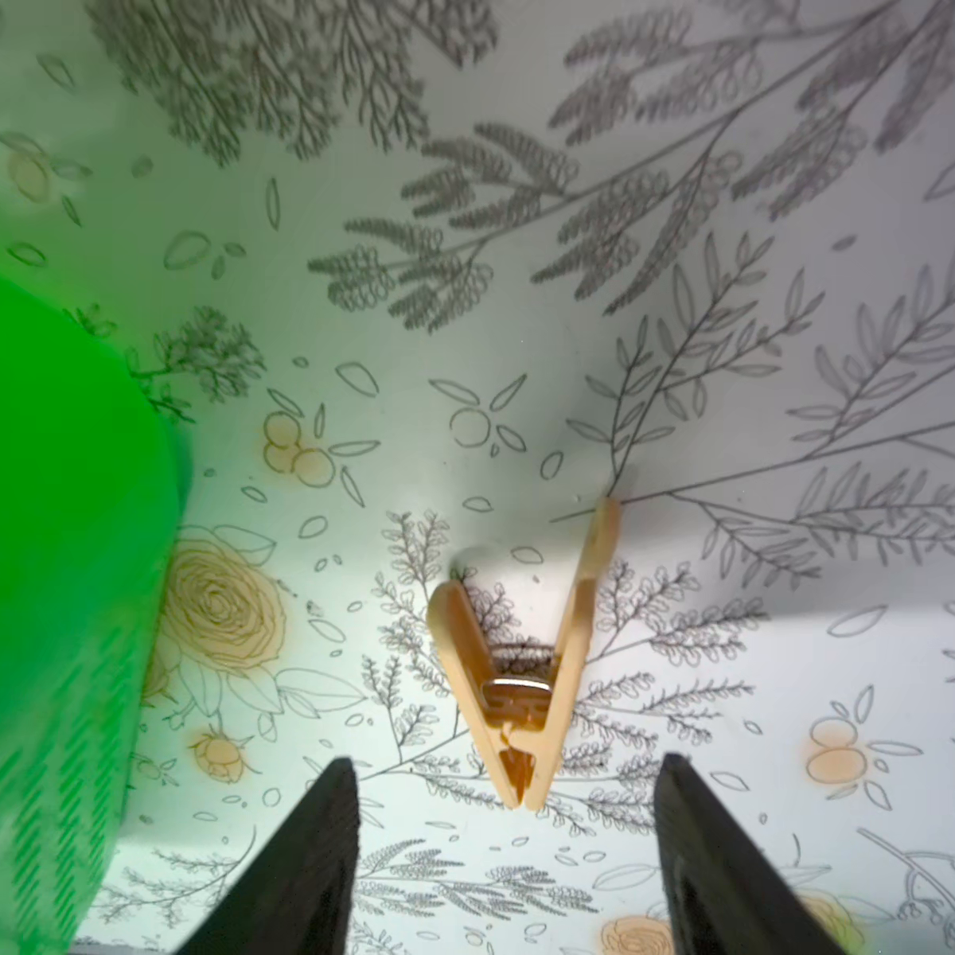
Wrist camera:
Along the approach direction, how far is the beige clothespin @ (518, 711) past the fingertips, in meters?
0.025
